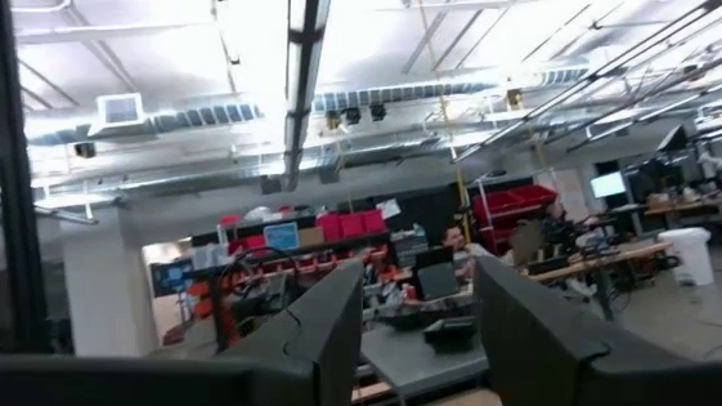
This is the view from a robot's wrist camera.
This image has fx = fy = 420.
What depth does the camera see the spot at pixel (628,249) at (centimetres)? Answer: 275.6 cm.
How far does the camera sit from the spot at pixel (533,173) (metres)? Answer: 4.800 m.
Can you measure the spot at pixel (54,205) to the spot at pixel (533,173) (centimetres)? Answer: 491.7 cm or so.
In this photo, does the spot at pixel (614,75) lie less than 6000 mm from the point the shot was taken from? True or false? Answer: true
